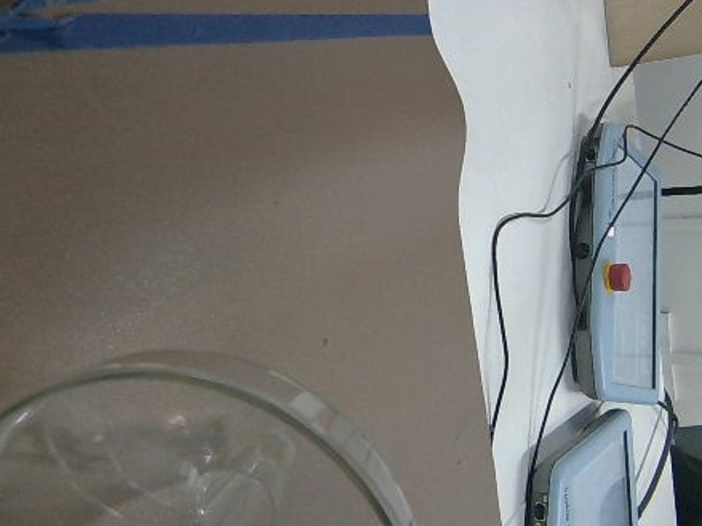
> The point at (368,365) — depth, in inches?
About 12.3 inches
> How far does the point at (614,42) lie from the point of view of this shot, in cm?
About 87.9 centimetres
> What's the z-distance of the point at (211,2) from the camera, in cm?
About 24.4 centimetres
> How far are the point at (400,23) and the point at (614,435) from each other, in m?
About 0.589 metres
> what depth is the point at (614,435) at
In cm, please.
About 77.7 centimetres
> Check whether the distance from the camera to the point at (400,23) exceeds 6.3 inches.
Yes
